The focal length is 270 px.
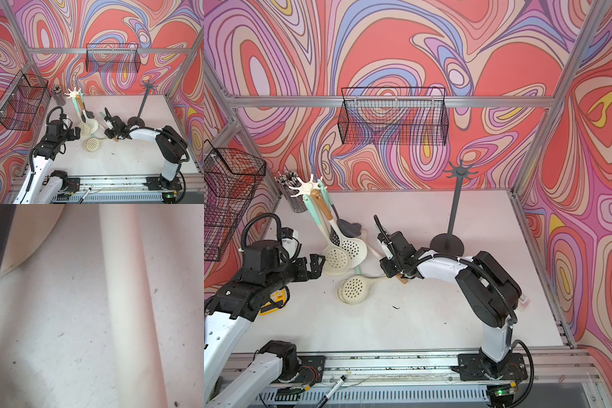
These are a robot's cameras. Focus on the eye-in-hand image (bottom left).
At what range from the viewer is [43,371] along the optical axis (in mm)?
165

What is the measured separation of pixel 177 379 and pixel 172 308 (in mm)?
37

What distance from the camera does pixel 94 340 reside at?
159 millimetres

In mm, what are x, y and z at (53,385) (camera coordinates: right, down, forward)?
(-26, 42, 161)

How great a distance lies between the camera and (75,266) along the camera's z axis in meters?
0.173

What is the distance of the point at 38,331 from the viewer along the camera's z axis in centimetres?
17.2

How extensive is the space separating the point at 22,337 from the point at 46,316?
0.72 inches

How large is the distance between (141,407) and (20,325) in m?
0.108

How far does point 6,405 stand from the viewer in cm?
16.8

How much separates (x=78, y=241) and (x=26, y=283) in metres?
0.040

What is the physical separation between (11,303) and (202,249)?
11.8 cm

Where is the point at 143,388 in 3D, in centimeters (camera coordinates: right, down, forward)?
(1.4, 2.6, 9.1)

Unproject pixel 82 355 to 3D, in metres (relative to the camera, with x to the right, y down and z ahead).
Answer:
(-0.010, 0.026, 0.160)

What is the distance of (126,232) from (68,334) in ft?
0.254

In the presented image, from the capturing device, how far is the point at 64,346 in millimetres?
164

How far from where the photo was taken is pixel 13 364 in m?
0.172

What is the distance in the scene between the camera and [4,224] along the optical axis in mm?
149

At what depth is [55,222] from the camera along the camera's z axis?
0.182 meters
